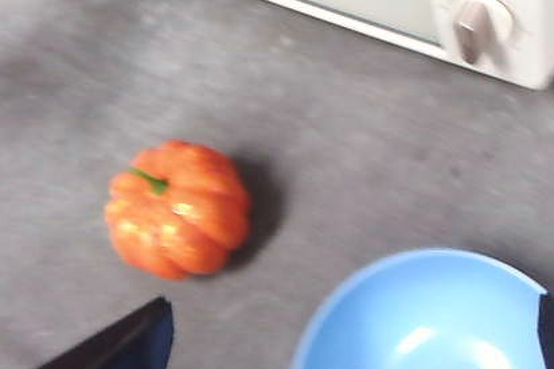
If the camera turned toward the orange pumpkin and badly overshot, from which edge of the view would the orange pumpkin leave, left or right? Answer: Right
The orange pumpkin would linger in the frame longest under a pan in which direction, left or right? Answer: Left
